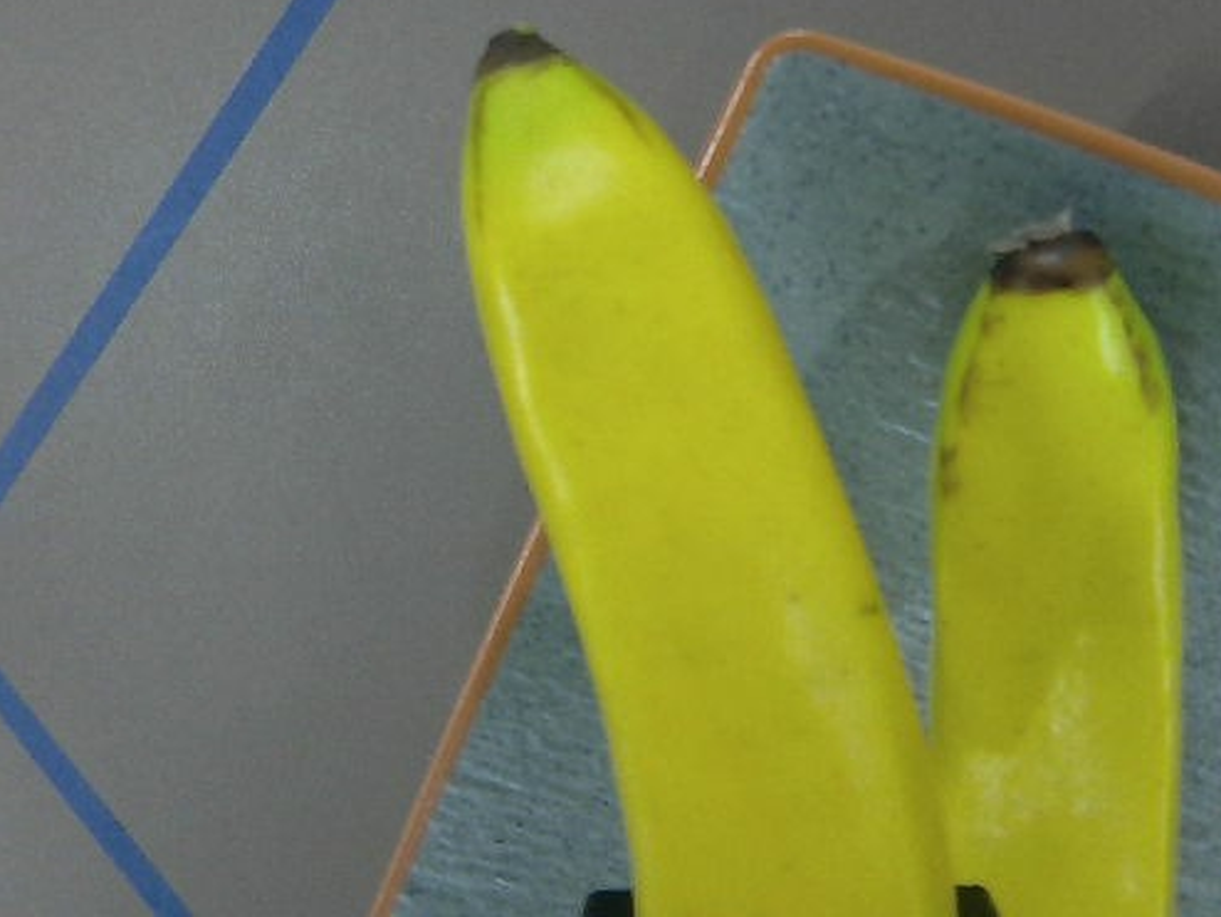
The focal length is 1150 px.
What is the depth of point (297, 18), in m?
0.28
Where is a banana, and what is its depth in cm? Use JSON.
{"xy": [710, 552], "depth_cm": 12.6}
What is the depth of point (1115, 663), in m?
0.16
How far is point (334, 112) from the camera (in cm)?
27.5
